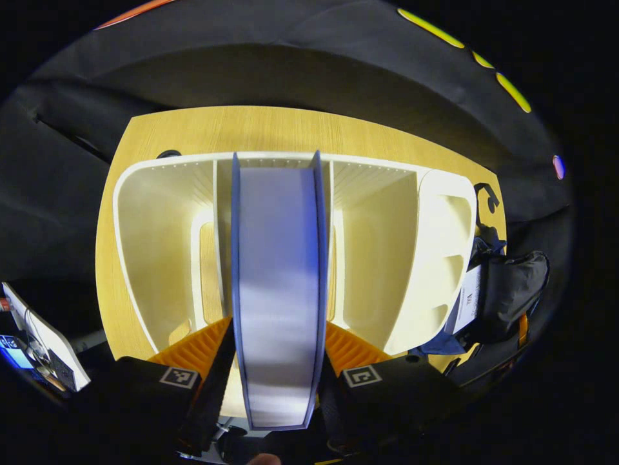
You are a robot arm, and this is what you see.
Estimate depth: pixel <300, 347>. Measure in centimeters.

Roughly 9.7 cm.

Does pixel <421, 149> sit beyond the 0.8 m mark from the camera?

nope

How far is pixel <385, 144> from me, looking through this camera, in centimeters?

Somewhere near 37.1 cm.

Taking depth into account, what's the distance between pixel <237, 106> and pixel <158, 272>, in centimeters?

I get 36.7 cm.

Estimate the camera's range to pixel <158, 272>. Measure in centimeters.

Estimated at 17.2 cm.

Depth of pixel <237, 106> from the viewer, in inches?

12.4 in.

